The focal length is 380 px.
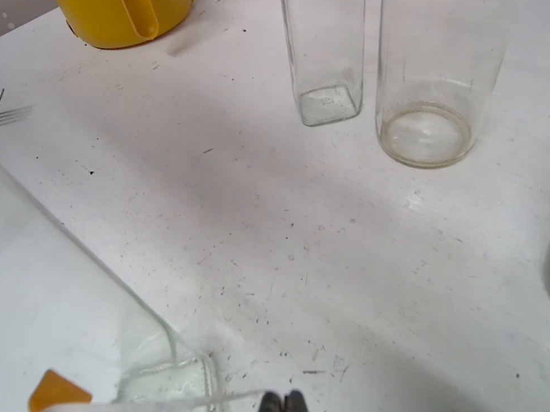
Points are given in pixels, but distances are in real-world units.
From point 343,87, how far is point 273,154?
0.245ft

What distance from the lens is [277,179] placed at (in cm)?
29.0

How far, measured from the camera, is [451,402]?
18.5cm

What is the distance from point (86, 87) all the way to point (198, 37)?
5.35 inches

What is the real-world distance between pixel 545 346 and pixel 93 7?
1.577 feet

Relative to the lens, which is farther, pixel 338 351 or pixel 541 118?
pixel 541 118

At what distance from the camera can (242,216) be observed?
0.895ft

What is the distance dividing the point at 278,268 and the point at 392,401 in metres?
0.094

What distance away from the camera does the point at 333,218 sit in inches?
10.23

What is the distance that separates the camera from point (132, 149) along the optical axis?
33.8 cm

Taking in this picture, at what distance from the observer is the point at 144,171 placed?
0.318m

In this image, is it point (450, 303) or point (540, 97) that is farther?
point (540, 97)

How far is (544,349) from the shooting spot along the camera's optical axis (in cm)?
19.2

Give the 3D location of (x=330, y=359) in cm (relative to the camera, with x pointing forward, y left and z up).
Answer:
(20.5, -3.0, -7.6)

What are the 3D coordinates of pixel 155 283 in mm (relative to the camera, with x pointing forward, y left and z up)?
(251, 78, -46)

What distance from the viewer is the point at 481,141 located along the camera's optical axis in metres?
0.283

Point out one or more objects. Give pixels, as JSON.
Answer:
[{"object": "label", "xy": [154, 408]}]

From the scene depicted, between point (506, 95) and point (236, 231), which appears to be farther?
point (506, 95)
